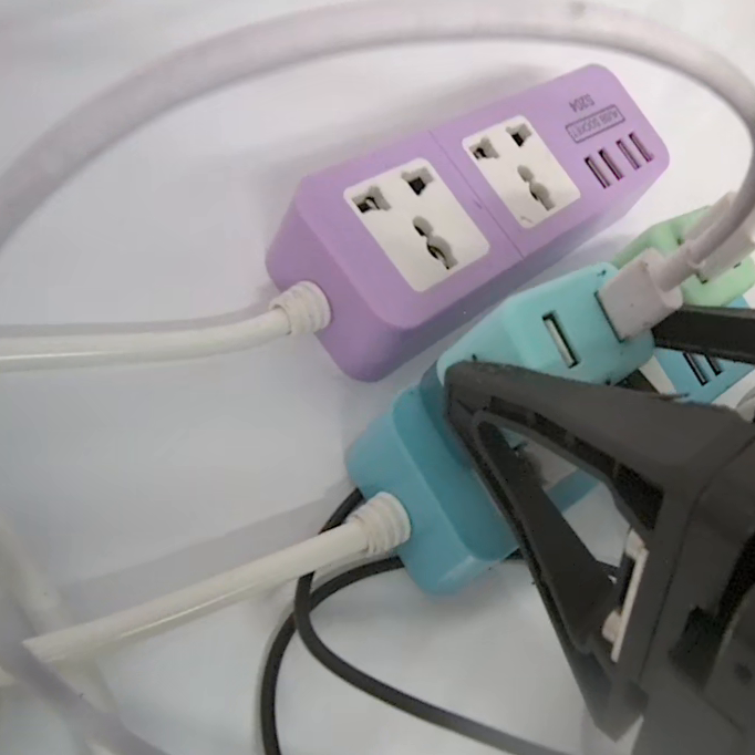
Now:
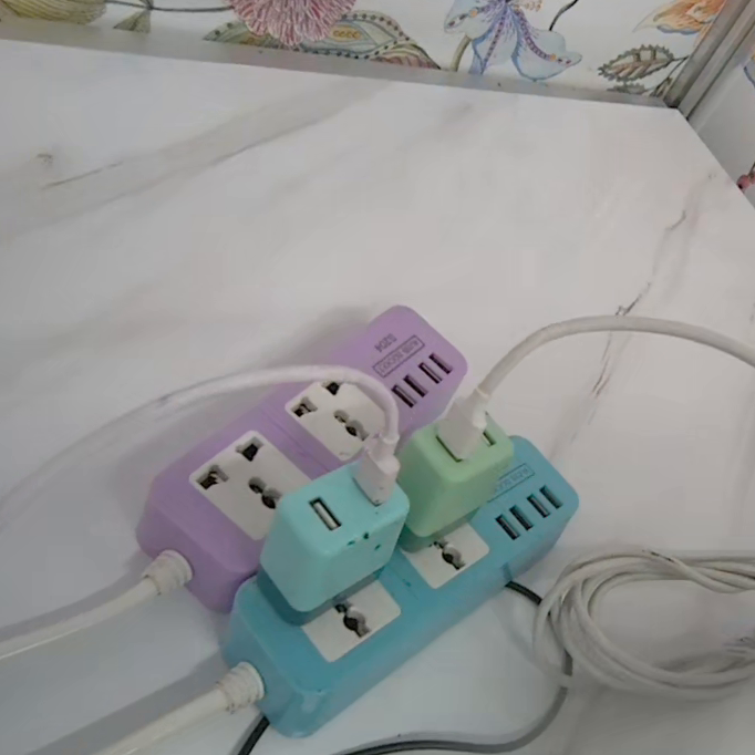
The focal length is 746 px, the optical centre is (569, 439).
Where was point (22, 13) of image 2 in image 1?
out of view
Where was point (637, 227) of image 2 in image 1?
out of view
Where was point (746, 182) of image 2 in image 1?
out of view
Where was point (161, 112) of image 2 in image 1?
out of view
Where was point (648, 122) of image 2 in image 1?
out of view
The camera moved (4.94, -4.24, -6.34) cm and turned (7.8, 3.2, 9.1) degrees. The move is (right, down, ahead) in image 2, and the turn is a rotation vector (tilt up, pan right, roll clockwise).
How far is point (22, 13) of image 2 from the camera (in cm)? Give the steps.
Match in image 1: out of view, so can't triangulate
Estimated depth: about 40.7 cm
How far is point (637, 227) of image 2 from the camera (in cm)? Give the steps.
Match in image 1: out of view, so can't triangulate
Estimated depth: about 60.3 cm
